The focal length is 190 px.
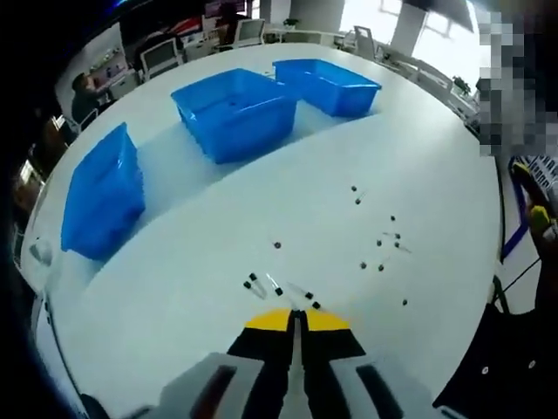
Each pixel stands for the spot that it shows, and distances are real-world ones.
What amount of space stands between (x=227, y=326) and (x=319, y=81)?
0.303 m

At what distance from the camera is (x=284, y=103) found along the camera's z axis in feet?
0.529

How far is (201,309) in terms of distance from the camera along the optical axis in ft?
0.387

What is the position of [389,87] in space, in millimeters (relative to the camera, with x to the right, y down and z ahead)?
(283, -406, 364)

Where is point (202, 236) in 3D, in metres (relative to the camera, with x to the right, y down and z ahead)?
(-0.076, 0.009, 0.143)

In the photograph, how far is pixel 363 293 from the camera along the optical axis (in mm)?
132

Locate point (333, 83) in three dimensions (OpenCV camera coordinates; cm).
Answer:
(5.5, -19.1, 18.5)

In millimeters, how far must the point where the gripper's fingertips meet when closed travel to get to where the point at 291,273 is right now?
19

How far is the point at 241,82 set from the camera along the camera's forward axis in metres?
0.213

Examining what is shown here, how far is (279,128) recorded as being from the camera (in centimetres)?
18.6

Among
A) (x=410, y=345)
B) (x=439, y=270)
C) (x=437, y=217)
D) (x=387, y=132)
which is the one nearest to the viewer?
(x=410, y=345)

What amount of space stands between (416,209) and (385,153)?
88 millimetres

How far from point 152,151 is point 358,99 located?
12.39 inches

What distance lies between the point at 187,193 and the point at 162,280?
8.8cm

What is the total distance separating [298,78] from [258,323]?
1.044 ft

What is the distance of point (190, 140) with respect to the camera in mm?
196

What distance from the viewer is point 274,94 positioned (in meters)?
0.191

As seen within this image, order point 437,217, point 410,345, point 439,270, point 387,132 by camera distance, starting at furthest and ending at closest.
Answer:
point 387,132, point 437,217, point 439,270, point 410,345

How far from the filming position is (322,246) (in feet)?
0.482

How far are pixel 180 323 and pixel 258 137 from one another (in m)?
0.191

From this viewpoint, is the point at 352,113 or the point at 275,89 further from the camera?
the point at 352,113

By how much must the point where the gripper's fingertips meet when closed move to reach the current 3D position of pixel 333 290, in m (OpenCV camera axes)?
(0.034, -0.002, 0.008)

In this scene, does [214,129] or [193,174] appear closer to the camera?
[214,129]

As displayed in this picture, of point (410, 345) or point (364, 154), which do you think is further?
point (364, 154)

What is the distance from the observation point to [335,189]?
17.2cm

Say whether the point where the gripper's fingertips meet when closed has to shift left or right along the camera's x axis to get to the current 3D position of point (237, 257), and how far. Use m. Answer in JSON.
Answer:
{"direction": "left", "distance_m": 0.040}

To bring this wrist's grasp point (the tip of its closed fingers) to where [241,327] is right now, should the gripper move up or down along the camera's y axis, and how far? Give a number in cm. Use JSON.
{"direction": "down", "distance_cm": 2.2}
